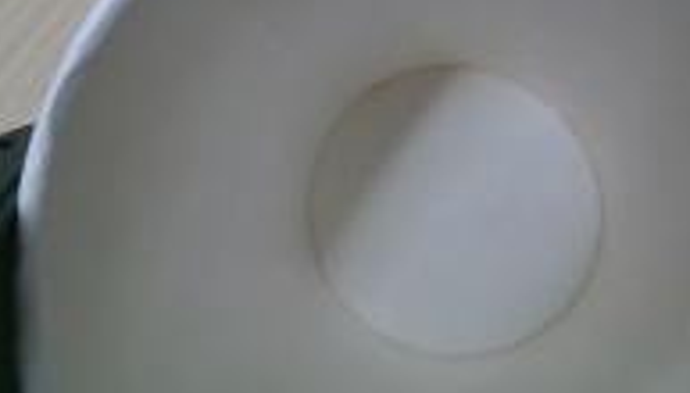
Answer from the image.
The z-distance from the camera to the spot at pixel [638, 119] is 3.7 in.
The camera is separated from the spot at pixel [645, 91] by 3.5 in.
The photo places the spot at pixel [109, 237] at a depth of 3.2 in.
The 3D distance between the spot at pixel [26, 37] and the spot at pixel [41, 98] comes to 0.5 in.
